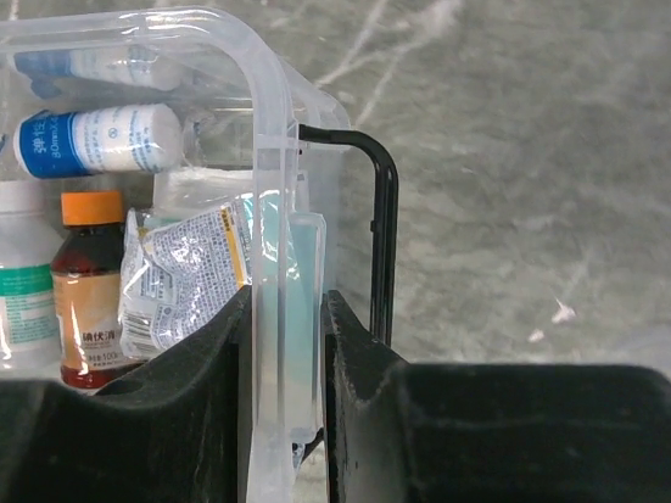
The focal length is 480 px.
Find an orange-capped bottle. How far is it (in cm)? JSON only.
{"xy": [87, 264], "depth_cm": 23.3}
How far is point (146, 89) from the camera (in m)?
0.23
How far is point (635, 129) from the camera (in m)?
0.20
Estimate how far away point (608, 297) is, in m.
0.21
